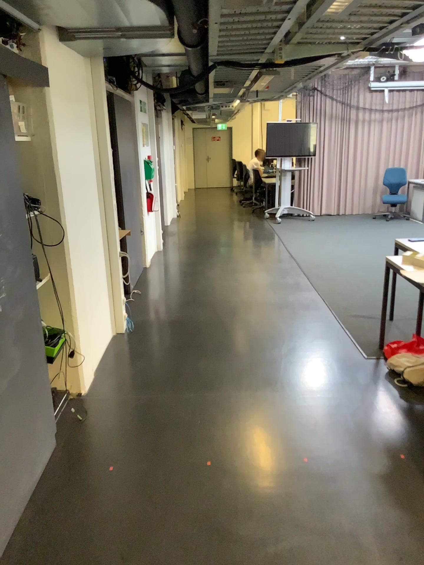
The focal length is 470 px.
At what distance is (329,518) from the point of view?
6.68 ft

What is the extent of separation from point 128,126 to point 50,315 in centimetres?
267

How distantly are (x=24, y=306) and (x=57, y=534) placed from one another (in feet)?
3.25

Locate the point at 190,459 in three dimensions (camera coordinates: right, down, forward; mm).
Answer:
(-110, 949, 2436)

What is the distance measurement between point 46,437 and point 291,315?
2.56 m

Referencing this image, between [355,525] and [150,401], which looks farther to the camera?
[150,401]

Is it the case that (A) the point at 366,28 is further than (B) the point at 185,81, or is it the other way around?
(B) the point at 185,81

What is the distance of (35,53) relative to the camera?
2.45 metres

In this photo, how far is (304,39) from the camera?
2645mm

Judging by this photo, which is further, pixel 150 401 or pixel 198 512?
pixel 150 401

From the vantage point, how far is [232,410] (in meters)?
2.87

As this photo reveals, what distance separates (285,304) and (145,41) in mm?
2770

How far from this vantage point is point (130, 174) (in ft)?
16.1

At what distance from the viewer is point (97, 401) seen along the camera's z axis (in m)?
2.97

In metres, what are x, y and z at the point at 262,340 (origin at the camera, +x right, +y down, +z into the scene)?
(0.43, 0.53, 3.88)

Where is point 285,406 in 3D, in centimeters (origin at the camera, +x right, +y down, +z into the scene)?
(46, 80, 289)

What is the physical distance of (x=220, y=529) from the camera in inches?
78.5

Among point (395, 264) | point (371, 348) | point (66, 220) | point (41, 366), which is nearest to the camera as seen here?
point (41, 366)

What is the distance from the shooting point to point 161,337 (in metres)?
3.97

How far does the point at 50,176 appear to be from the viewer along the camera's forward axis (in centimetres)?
265

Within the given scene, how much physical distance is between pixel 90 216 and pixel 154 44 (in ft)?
4.10

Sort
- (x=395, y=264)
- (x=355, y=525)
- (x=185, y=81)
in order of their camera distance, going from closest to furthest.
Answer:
1. (x=355, y=525)
2. (x=395, y=264)
3. (x=185, y=81)

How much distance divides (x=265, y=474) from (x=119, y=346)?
1829 mm
